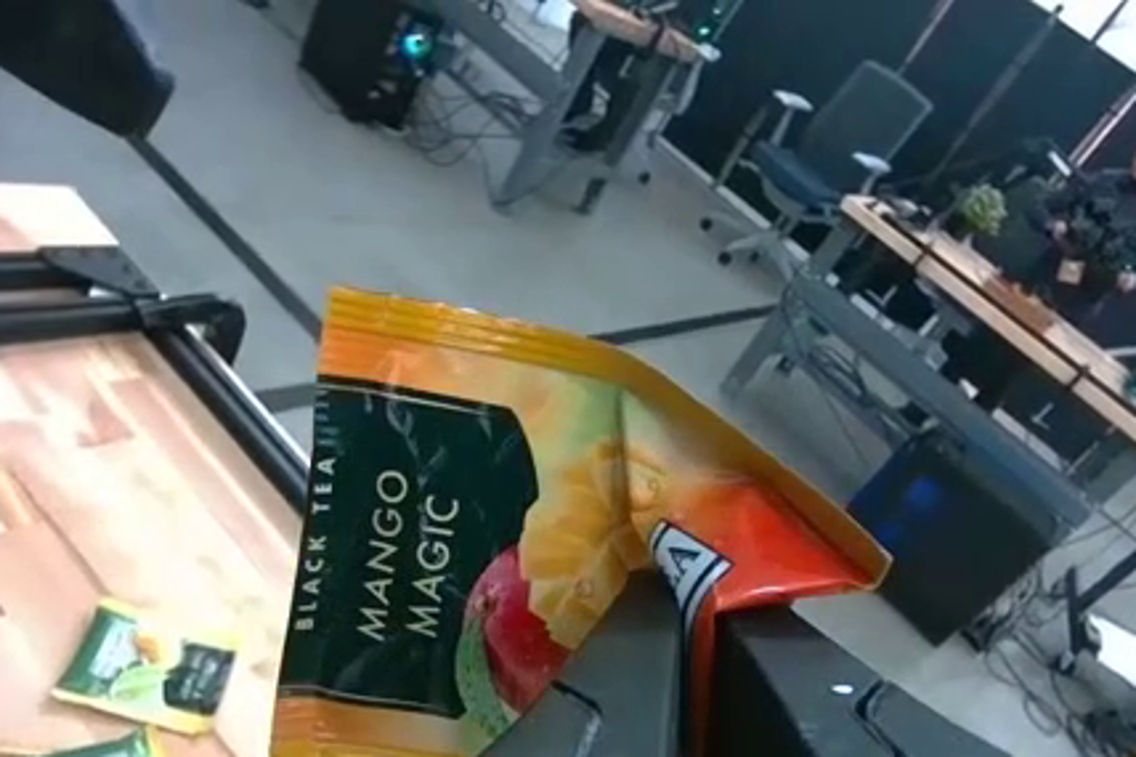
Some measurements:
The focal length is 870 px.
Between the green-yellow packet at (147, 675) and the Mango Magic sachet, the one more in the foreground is the Mango Magic sachet.
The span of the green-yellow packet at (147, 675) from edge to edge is 0.074 meters.
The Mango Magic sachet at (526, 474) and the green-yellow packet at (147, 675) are 0.432 meters apart.
